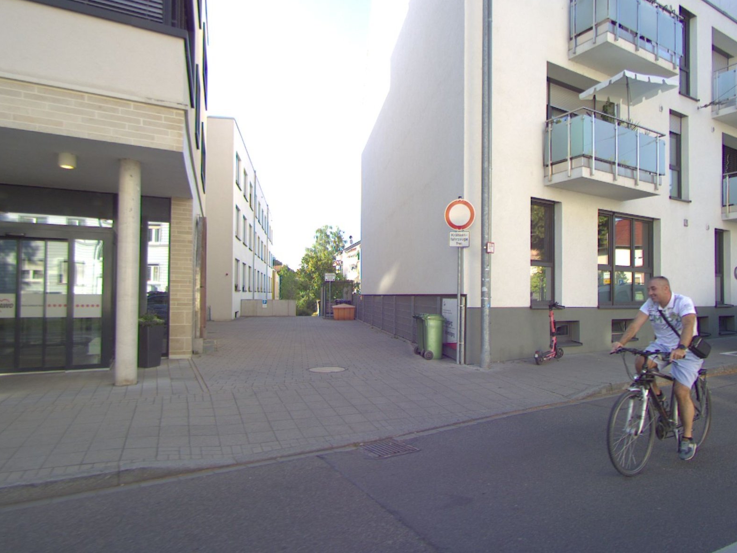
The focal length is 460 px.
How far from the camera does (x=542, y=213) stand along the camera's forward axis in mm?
10915

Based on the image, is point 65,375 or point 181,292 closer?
point 65,375

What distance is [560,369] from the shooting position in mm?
9329

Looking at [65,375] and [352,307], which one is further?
[352,307]

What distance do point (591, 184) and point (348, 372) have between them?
6.40 m

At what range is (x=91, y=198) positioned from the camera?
8.70 meters

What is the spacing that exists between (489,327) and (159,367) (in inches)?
271

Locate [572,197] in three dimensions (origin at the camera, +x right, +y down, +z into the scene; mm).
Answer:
(4907, -1816, 11120)

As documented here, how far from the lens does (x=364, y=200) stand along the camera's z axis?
22.9 meters

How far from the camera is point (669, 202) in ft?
44.0

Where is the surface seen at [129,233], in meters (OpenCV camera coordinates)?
(-3.63, -0.62, 7.04)

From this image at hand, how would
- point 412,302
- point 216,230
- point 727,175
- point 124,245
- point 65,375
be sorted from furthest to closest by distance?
point 216,230, point 727,175, point 412,302, point 65,375, point 124,245

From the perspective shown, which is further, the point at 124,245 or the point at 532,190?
the point at 532,190

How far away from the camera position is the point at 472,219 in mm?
9186

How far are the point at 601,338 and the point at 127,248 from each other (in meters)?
10.7

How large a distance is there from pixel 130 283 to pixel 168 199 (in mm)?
2488

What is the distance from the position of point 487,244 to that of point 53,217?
9.67 meters

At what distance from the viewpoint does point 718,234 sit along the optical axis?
15.3 m

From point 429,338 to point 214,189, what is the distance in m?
19.5

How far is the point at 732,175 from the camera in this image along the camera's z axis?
16964 mm

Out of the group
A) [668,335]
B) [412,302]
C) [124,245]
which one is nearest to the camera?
[668,335]

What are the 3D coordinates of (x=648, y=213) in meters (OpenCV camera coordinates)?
(7.77, -1.68, 12.84)

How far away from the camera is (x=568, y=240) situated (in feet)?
35.9
